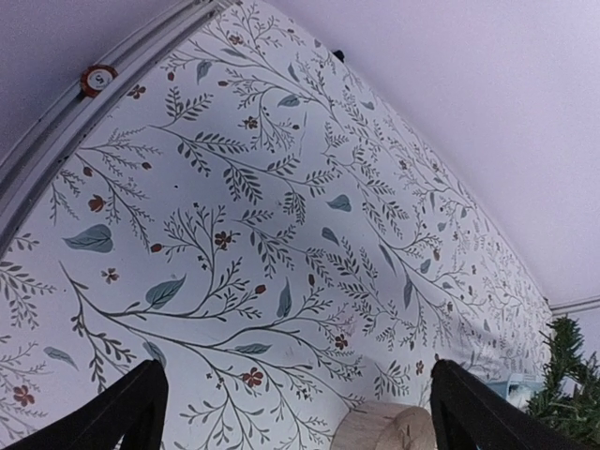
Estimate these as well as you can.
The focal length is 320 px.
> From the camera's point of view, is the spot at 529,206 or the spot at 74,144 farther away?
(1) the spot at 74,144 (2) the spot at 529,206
(2) the spot at 529,206
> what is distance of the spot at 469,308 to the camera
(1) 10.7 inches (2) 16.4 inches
(2) 16.4 inches
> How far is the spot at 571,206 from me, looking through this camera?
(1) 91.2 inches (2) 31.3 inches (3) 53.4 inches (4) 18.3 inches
(4) 18.3 inches
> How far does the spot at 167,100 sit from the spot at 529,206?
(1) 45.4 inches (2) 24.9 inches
(2) 24.9 inches
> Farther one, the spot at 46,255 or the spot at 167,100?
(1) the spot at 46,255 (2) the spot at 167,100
(2) the spot at 167,100
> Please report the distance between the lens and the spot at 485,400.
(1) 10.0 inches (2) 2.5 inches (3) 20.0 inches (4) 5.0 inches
(2) 2.5 inches
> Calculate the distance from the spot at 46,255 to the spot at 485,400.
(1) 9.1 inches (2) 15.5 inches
(1) 9.1 inches
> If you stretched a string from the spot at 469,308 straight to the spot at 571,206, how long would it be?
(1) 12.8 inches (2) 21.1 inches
(1) 12.8 inches
